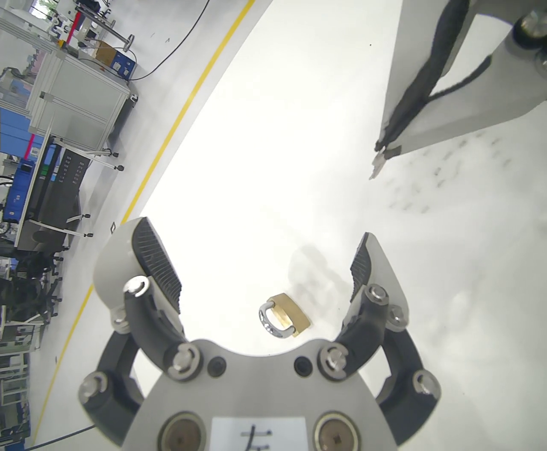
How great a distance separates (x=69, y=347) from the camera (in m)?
2.604

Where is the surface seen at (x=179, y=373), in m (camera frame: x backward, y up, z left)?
(-0.056, -0.042, 0.025)

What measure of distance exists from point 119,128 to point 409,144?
341.4cm

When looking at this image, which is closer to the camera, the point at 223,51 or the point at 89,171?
the point at 223,51

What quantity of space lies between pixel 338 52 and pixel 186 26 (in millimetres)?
2839

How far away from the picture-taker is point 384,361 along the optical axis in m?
0.178

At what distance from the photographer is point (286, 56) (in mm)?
282

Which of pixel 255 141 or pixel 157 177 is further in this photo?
pixel 157 177

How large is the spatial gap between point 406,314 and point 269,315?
187 mm

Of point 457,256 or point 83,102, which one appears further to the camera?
point 83,102

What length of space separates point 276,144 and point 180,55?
252.4cm

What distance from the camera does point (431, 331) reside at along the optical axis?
0.163 m

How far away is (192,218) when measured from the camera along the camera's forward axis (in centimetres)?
34.4

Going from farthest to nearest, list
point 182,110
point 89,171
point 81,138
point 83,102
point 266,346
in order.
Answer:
point 89,171, point 81,138, point 83,102, point 182,110, point 266,346

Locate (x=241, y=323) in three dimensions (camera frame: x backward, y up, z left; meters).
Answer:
(-0.265, -0.128, 0.031)

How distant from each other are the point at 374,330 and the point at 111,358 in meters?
0.095

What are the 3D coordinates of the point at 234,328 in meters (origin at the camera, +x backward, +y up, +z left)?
(-0.270, -0.138, 0.041)

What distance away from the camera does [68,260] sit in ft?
10.052

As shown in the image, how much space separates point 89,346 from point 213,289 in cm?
307.3

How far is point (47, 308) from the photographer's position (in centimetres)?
306.5

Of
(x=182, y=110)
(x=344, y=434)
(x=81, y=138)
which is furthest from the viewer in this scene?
(x=81, y=138)

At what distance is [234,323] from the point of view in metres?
0.271

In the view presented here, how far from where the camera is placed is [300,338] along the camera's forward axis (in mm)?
222
